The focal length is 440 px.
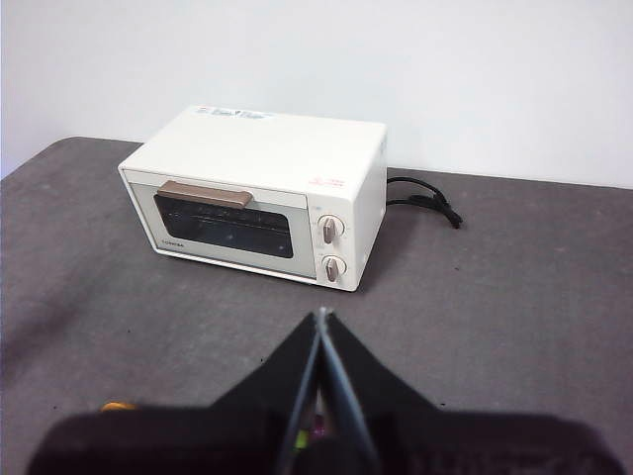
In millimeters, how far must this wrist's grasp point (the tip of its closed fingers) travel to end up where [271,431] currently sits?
72

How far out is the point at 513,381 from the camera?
0.58 meters

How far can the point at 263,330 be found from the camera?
66.4 centimetres

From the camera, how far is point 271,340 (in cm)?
64.9

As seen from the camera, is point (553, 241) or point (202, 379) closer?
point (202, 379)

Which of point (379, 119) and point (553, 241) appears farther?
point (379, 119)

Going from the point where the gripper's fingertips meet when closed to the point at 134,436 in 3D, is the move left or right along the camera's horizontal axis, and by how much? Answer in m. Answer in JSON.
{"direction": "left", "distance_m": 0.022}

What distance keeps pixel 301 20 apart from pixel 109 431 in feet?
2.90

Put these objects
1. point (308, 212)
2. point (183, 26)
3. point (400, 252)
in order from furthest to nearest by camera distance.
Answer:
point (183, 26) > point (400, 252) > point (308, 212)

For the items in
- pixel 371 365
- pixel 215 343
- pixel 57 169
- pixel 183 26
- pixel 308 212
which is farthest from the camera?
pixel 57 169

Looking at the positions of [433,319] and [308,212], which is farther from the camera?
[433,319]

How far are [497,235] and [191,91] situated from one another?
0.71m

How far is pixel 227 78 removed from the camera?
945 millimetres

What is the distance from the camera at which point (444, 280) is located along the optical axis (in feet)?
2.37

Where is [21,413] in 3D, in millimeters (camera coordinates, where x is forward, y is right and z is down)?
(581, -395, 231)

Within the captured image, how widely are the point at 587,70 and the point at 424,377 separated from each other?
0.59 m

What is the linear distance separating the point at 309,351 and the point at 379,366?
1.7 cm

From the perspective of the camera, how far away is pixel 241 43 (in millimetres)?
888

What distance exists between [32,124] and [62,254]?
55.8 centimetres

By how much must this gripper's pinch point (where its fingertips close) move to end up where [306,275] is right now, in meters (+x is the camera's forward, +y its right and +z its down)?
(0.555, -0.028, 0.035)

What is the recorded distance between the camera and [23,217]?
35.30 inches

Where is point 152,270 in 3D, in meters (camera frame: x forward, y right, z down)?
(0.768, -0.295, 0.059)

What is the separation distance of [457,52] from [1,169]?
1280 mm

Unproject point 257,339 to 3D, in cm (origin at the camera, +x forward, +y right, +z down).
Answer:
(65.2, -9.8, 15.2)

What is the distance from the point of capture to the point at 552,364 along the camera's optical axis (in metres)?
0.60

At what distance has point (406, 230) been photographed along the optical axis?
81.9cm

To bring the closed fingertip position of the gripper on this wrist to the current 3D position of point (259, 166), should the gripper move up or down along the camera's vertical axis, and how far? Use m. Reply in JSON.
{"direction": "up", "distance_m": 0.124}
